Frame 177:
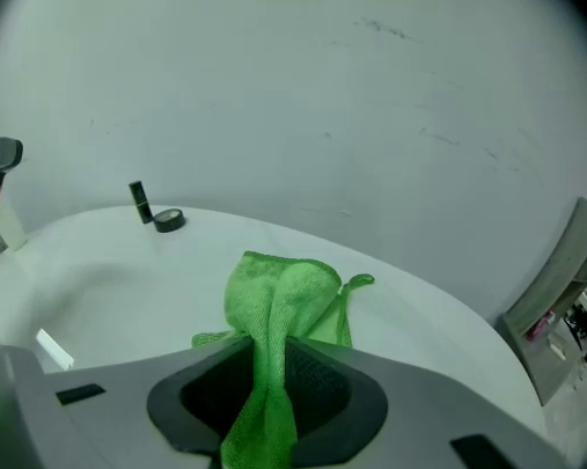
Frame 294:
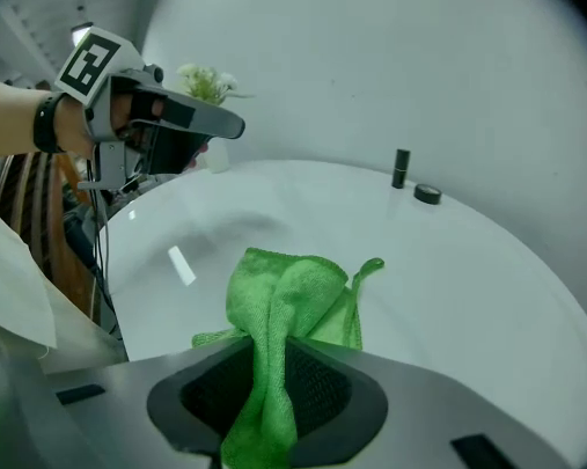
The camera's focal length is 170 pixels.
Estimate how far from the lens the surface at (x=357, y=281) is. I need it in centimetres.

About 16.0 centimetres

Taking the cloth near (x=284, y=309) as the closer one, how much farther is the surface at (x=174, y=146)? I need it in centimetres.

About 5.4 centimetres

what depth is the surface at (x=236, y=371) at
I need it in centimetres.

About 7.4 centimetres

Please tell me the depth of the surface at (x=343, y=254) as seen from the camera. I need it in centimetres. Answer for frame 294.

About 19.6 centimetres

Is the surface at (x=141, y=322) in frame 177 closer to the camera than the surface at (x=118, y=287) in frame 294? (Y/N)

Y

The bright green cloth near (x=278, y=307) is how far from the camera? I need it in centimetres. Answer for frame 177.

About 11.2 centimetres

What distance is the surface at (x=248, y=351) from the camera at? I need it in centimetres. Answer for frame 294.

About 8.8 centimetres

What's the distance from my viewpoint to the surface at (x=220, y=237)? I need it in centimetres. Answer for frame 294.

About 24.2 centimetres

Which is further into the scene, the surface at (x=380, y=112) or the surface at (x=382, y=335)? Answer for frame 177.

The surface at (x=380, y=112)

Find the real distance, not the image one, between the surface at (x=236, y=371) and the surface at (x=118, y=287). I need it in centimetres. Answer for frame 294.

About 24.2 centimetres

